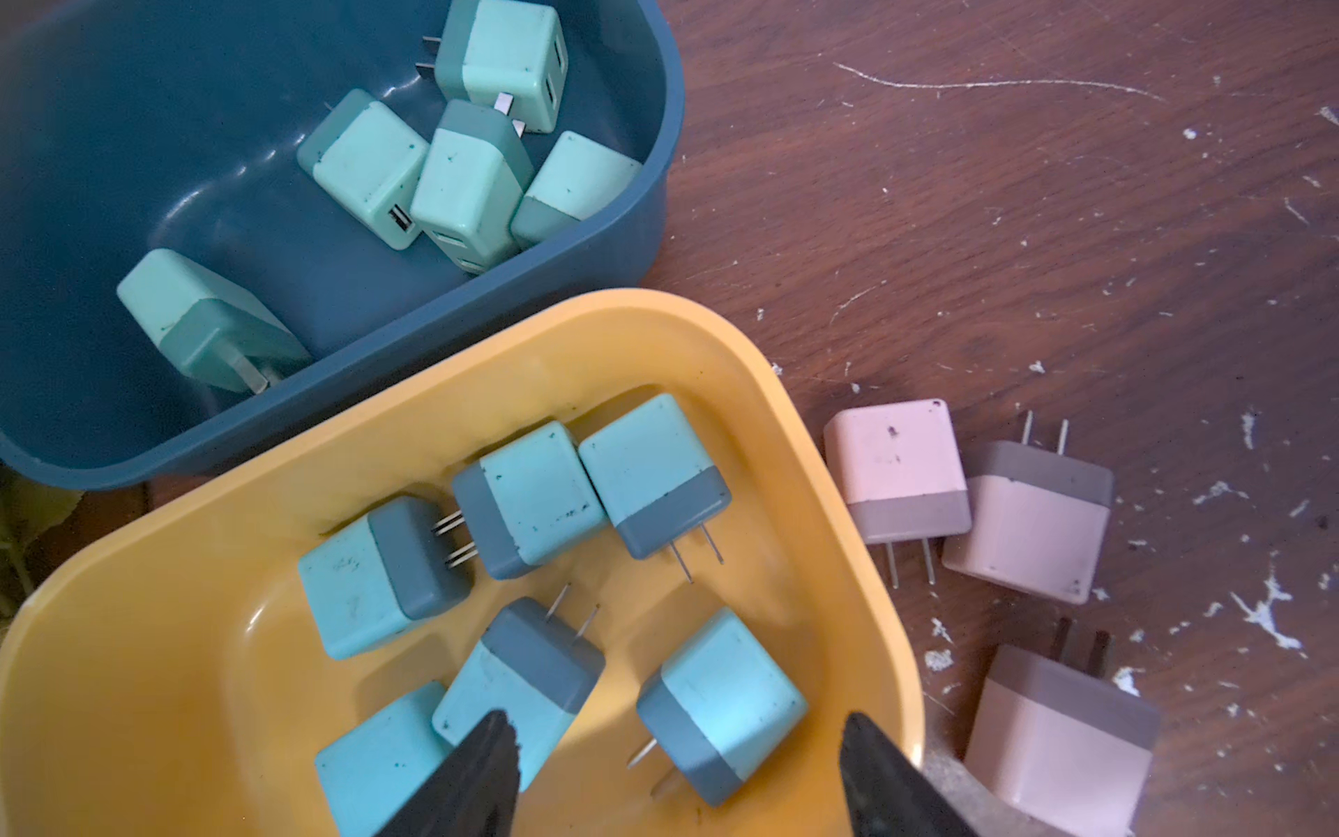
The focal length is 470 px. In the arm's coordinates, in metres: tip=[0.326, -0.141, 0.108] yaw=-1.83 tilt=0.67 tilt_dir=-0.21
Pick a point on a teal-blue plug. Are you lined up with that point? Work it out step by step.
Teal-blue plug: pixel (657, 480)
Spot straight below the gripper: (678, 657)
Gap right in the image ≈ -0.006 m
Gap up in the image ≈ 0.054 m
Image right, in the arm's axes = (cos(yaw), sin(yaw)) = (cos(-1.83), sin(-1.83)) = (-0.256, -0.967)
Image up, in the arm's axes = (-sin(yaw), cos(yaw)) = (0.967, -0.256)
Move = gap right * image right + gap up * image up = -0.006 * (-0.256, -0.967) + 0.054 * (0.967, -0.256) = (0.054, -0.008) m
Goal = tip + move = (0.326, -0.141) + (0.054, -0.008) = (0.380, -0.149) m
Length of the move = sqrt(0.054^2 + (-0.008)^2) = 0.055 m
Lined up (within 0.02 m)? 0.055 >= 0.02, so no
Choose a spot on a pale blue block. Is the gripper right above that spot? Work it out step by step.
Pale blue block: pixel (722, 675)
Spot straight below the gripper: (678, 657)
Gap right in the image ≈ 0.015 m
Gap up in the image ≈ -0.004 m
Image right, in the arm's axes = (cos(yaw), sin(yaw)) = (cos(-1.83), sin(-1.83)) = (-0.256, -0.967)
Image up, in the arm's axes = (-sin(yaw), cos(yaw)) = (0.967, -0.256)
Move = gap right * image right + gap up * image up = 0.015 * (-0.256, -0.967) + (-0.004) * (0.967, -0.256) = (-0.008, -0.013) m
Goal = tip + move = (0.326, -0.141) + (-0.008, -0.013) = (0.318, -0.154) m
Length of the move = sqrt((-0.008)^2 + (-0.013)^2) = 0.015 m
Lined up (within 0.02 m)? 0.015 < 0.02, so yes
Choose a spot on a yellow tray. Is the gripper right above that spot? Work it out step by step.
Yellow tray: pixel (174, 690)
Spot straight below the gripper: (678, 657)
Gap right in the image ≈ -0.186 m
Gap up in the image ≈ -0.013 m
Image right, in the arm's axes = (cos(yaw), sin(yaw)) = (cos(-1.83), sin(-1.83)) = (-0.256, -0.967)
Image up, in the arm's axes = (-sin(yaw), cos(yaw)) = (0.967, -0.256)
Move = gap right * image right + gap up * image up = -0.186 * (-0.256, -0.967) + (-0.013) * (0.967, -0.256) = (0.035, 0.183) m
Goal = tip + move = (0.326, -0.141) + (0.035, 0.183) = (0.361, 0.042) m
Length of the move = sqrt(0.035^2 + 0.183^2) = 0.186 m
Lined up (within 0.02 m)? 0.186 >= 0.02, so no
